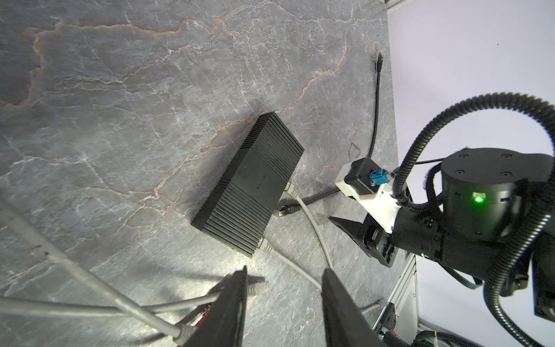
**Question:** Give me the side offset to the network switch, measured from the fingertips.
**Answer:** Left 1.0 inches

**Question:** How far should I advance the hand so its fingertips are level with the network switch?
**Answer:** Approx. 4.9 inches

